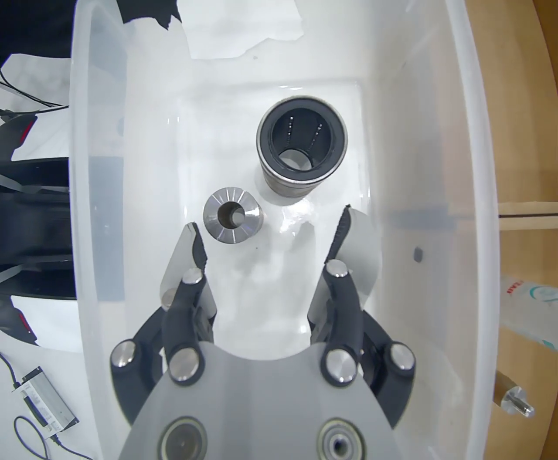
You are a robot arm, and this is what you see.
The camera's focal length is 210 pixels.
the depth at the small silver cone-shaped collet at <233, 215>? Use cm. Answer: 14.5
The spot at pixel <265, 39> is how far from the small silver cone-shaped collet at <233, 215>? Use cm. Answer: 17.0
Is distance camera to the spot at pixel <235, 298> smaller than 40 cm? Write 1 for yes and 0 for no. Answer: 1
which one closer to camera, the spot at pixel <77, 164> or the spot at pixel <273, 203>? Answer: spot at pixel <77, 164>
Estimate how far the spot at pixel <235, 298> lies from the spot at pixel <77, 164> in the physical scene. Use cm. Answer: 14.5
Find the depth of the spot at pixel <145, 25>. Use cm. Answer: 11.8
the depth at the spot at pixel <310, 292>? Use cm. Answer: 18.4
